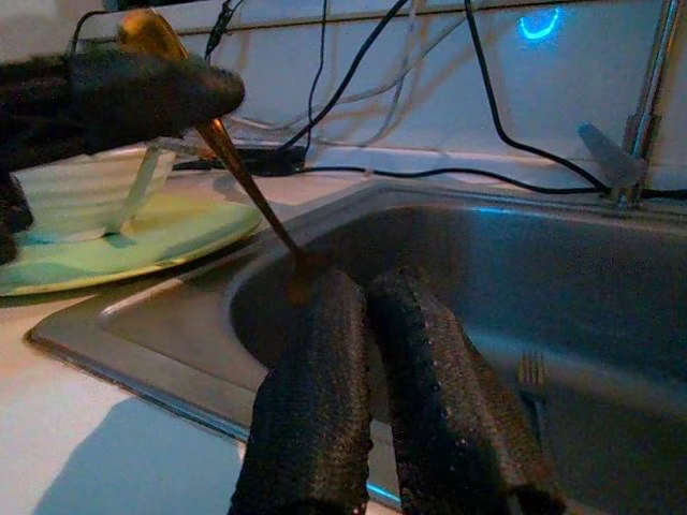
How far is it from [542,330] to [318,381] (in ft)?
1.559

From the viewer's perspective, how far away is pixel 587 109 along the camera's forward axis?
0.450m

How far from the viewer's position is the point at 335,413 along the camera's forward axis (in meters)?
0.059

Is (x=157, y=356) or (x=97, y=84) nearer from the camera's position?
(x=97, y=84)

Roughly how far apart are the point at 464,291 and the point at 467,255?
4.4cm

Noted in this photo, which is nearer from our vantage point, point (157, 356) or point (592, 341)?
point (157, 356)

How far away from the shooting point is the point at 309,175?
1.927 ft

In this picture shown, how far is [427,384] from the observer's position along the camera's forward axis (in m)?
0.064

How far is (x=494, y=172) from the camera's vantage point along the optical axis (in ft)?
1.712

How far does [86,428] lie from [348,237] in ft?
0.920

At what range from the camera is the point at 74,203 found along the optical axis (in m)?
0.272

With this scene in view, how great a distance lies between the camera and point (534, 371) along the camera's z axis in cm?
46.7

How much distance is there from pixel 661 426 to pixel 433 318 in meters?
0.460

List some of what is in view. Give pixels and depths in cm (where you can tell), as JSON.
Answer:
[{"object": "basin", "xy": [472, 274], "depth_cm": 47.9}, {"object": "thin gold spoon", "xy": [231, 162]}]

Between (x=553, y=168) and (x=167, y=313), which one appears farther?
(x=553, y=168)

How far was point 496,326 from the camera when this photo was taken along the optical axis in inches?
19.49

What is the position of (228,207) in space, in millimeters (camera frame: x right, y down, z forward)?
(-97, -41, 376)

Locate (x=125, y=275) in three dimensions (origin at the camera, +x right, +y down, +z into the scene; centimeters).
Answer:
(-11.9, 1.1, 24.1)
